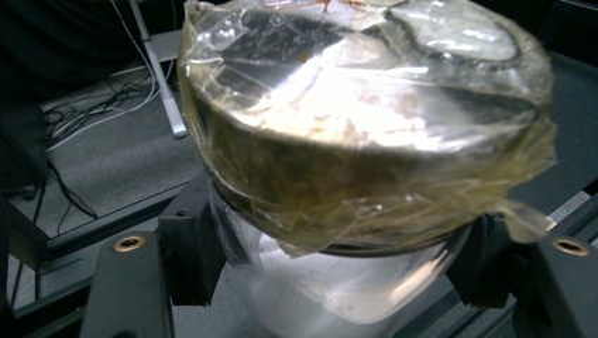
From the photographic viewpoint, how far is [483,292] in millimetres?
73

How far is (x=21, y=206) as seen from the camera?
4.386 ft

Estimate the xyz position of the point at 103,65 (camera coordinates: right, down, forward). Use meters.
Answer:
(-1.180, -0.628, 1.833)

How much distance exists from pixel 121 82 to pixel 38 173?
0.841m

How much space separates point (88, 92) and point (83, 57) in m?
0.240

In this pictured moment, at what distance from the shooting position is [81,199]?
136.1 cm

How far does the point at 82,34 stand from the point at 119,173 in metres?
0.840

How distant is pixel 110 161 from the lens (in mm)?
1526

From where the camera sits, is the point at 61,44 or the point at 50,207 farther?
the point at 61,44

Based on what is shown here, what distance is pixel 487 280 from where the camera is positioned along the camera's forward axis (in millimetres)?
72

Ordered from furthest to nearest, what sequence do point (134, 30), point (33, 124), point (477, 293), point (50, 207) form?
point (134, 30) > point (33, 124) > point (50, 207) > point (477, 293)

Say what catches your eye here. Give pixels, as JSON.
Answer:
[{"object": "white-powder jar", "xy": [353, 175]}]

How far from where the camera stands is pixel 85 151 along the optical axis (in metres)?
1.574

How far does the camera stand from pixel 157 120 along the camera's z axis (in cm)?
174.8

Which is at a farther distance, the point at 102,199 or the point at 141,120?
the point at 141,120

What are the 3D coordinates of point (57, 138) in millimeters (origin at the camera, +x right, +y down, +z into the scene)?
(-1309, -166, 1642)

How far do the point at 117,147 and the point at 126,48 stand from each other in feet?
2.179

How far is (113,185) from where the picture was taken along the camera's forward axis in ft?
4.664
